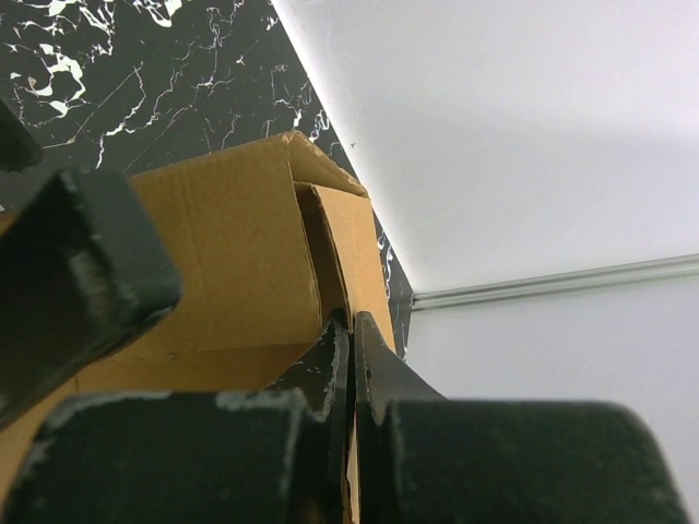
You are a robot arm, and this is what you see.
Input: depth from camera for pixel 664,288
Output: 687 millimeters
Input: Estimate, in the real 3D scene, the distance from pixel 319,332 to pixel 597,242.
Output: 716 millimeters
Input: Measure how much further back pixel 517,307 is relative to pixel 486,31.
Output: 273 millimeters
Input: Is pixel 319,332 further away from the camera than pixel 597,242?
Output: nope
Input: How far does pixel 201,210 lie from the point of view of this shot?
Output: 129 millimeters
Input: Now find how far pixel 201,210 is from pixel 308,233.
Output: 33 millimeters
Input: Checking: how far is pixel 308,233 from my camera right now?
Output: 127 millimeters
